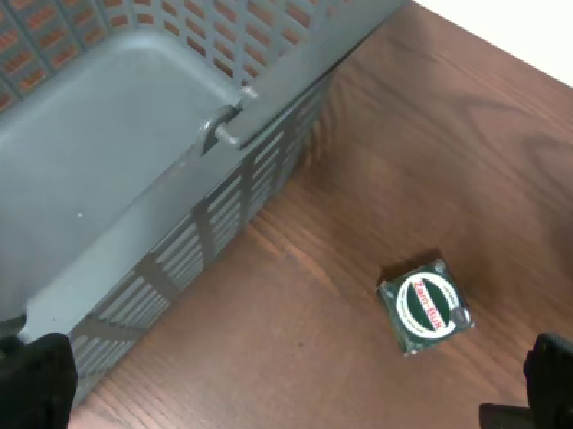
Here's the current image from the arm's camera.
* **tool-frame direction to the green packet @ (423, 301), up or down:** down
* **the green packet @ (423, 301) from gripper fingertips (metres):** 0.330
